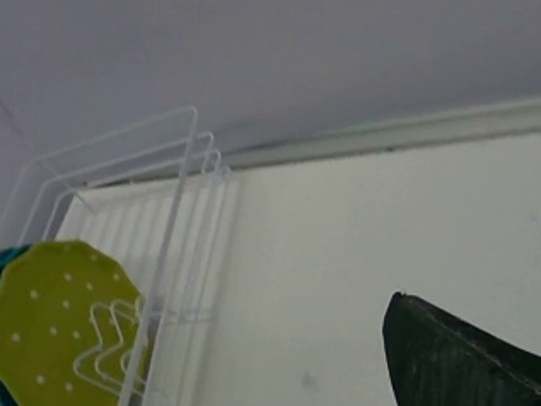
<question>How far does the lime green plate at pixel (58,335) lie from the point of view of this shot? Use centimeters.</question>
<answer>~66.3 centimeters</answer>
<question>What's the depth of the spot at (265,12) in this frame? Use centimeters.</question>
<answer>~65.4 centimeters</answer>
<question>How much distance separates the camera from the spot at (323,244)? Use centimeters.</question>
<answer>~70.5 centimeters</answer>
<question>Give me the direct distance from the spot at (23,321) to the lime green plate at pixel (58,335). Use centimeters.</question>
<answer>~4.1 centimeters</answer>
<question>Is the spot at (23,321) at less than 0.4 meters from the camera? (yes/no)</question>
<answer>no</answer>
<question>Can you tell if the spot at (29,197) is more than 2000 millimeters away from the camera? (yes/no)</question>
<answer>no</answer>
